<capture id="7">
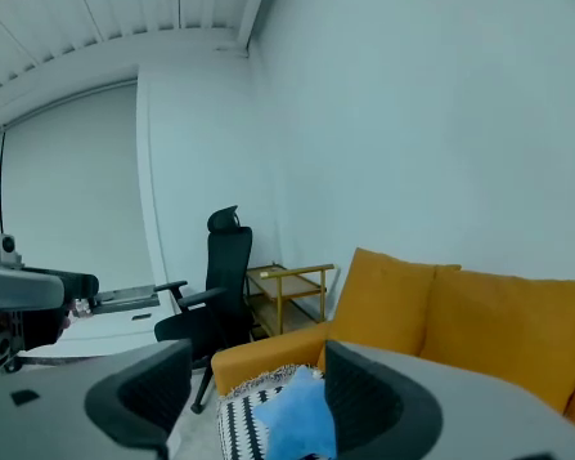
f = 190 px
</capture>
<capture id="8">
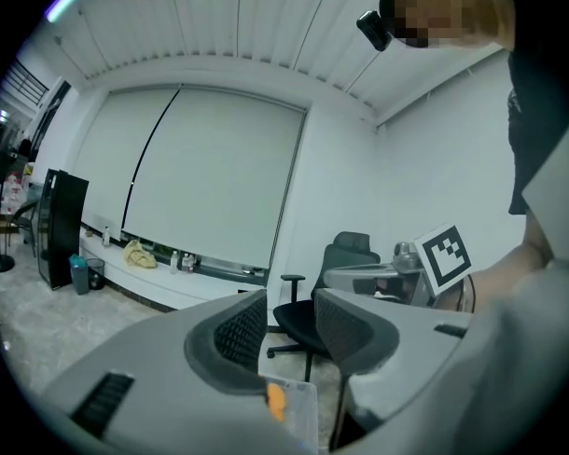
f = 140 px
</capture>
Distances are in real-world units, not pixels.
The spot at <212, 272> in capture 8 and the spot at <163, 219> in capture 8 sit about 72.5 cm from each other.
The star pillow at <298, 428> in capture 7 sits 32.4 cm from the camera.
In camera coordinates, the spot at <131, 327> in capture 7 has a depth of 108.1 cm.
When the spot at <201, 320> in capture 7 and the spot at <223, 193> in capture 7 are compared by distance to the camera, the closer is the spot at <201, 320> in capture 7.
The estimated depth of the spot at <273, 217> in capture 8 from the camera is 137.5 cm.
